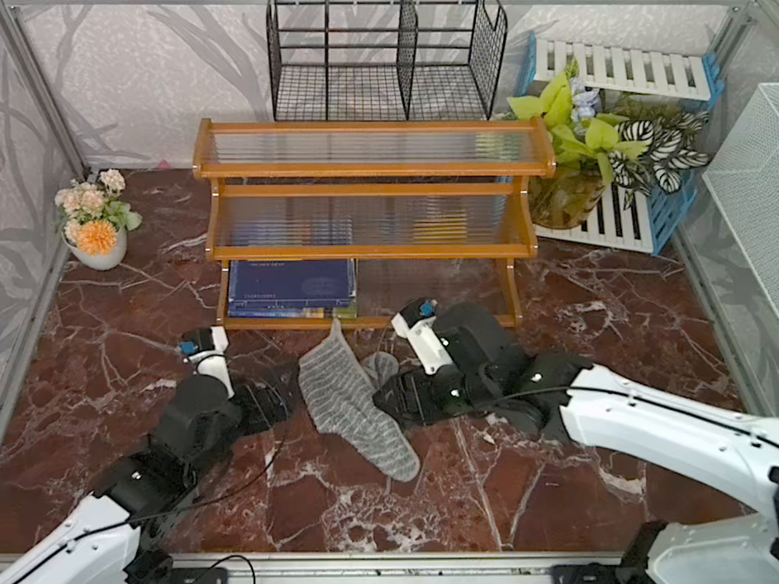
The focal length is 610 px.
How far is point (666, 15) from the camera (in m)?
1.025
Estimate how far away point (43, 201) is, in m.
1.138
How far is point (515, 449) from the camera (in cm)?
87.7
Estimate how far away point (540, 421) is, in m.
0.594
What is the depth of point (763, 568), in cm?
50.3
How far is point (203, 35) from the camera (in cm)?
104.6
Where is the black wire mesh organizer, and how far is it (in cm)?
(340, 51), 107.3 cm
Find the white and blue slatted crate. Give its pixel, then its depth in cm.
(691, 84), 97.4 cm
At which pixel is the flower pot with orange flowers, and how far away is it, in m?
(96, 222), 0.995 m
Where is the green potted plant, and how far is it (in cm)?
(596, 148), 92.4 cm
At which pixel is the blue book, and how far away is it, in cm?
(326, 290), 99.5 cm
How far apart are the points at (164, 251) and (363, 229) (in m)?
0.363
